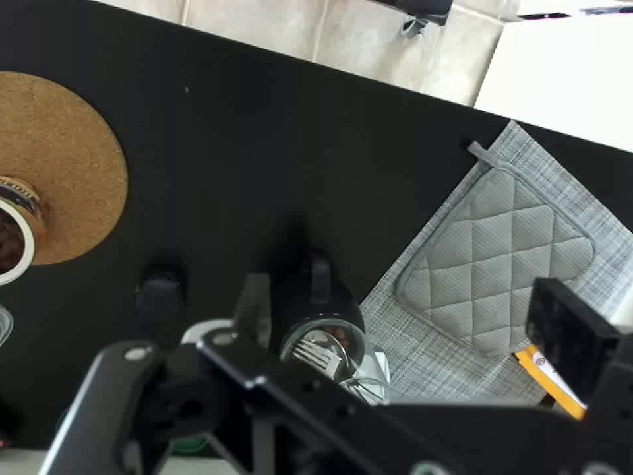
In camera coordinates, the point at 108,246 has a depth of fifty centimetres.
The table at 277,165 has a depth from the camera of fifty centimetres.
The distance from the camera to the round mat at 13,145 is forty-four centimetres.
